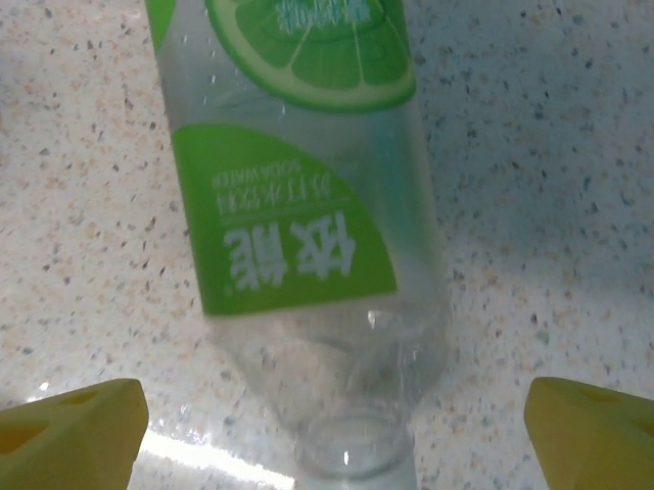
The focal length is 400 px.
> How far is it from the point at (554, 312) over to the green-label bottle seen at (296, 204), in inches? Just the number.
4.1
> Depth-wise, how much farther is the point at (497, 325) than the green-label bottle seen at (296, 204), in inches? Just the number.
2.3
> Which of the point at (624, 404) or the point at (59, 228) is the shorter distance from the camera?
point at (624, 404)
